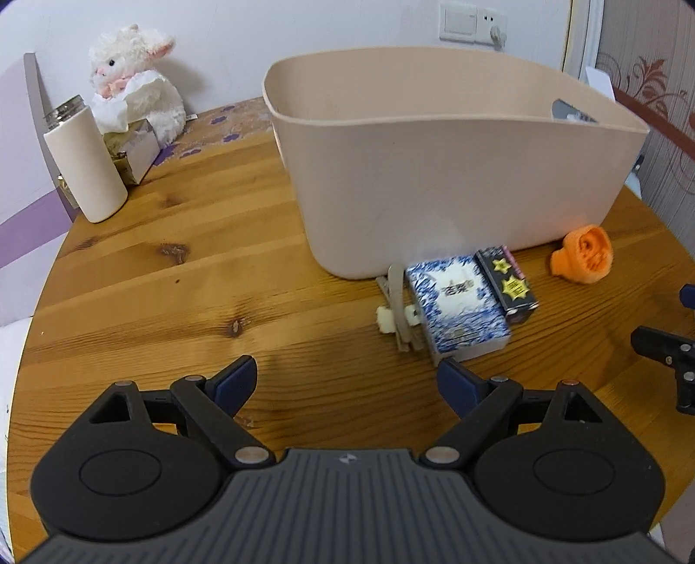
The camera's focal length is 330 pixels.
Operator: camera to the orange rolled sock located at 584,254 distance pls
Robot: Maybe 210 millimeters.
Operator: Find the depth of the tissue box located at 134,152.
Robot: 334 millimeters.
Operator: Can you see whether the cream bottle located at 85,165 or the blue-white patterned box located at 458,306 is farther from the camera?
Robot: The cream bottle is further away.
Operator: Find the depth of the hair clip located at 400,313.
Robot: It's roughly 192 millimeters from the lens.
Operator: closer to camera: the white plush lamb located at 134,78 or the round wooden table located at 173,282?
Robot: The round wooden table, it seems.
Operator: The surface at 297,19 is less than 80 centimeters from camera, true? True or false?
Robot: True
